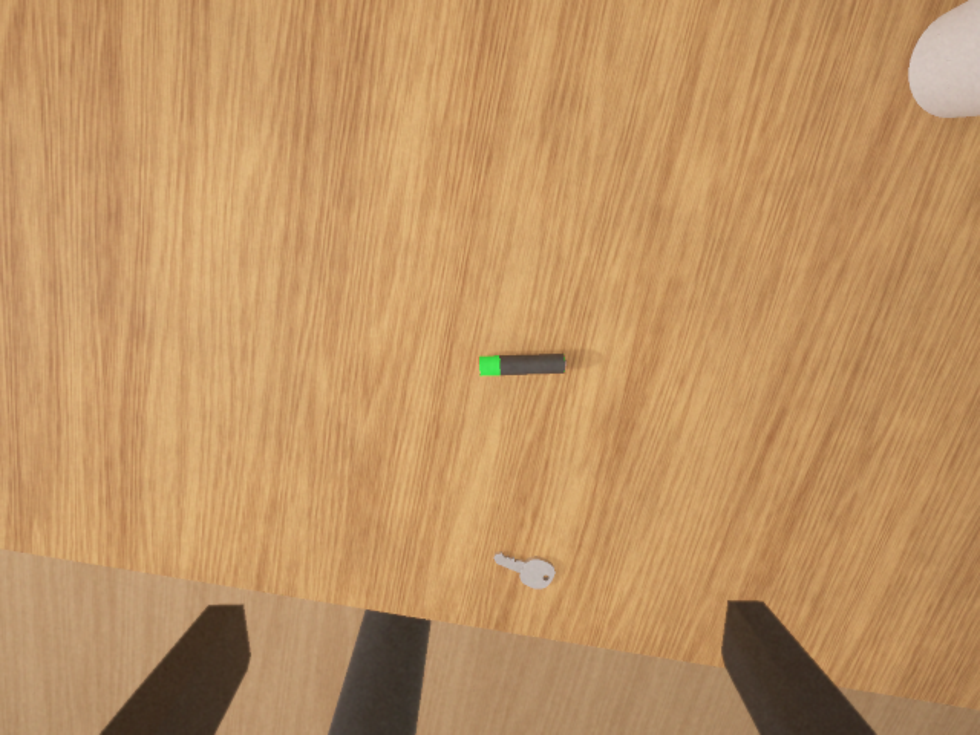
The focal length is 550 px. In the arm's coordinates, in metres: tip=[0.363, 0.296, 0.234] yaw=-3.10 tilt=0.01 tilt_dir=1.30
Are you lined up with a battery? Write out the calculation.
Battery: pixel (522, 365)
Where the gripper would land: (487, 335)
Offset right in the picture ≈ 0.018 m
Offset up in the picture ≈ -0.014 m
Picture right, in the arm's axes = (cos(yaw), sin(yaw)) = (cos(-3.10), sin(-3.10)) = (-0.999, -0.042)
Picture up, in the arm's axes = (-sin(yaw), cos(yaw)) = (0.042, -0.999)
Move = offset right × picture right + offset up × picture up = 0.018 × (-0.999, -0.042) + (-0.014) × (0.042, -0.999) = (-0.019, 0.013) m
New position = tip + move = (0.363, 0.296) + (-0.019, 0.013) = (0.344, 0.309) m
Length of the move = √((-0.019)² + 0.013²) = 0.023 m
Lined up (within 0.02 m)? 0.023 ≥ 0.02, so no
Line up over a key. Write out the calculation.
Key: pixel (529, 568)
Where the gripper would land: (487, 335)
Offset right in the picture ≈ 0.024 m
Offset up in the picture ≈ -0.139 m
Picture right, in the arm's axes = (cos(yaw), sin(yaw)) = (cos(-3.10), sin(-3.10)) = (-0.999, -0.042)
Picture up, in the arm's axes = (-sin(yaw), cos(yaw)) = (0.042, -0.999)
Move = offset right × picture right + offset up × picture up = 0.024 × (-0.999, -0.042) + (-0.139) × (0.042, -0.999) = (-0.030, 0.138) m
New position = tip + move = (0.363, 0.296) + (-0.030, 0.138) = (0.333, 0.434) m
Length of the move = √((-0.030)² + 0.138²) = 0.141 m
Lined up already (within 0.02 m)? 0.141 ≥ 0.02, so no
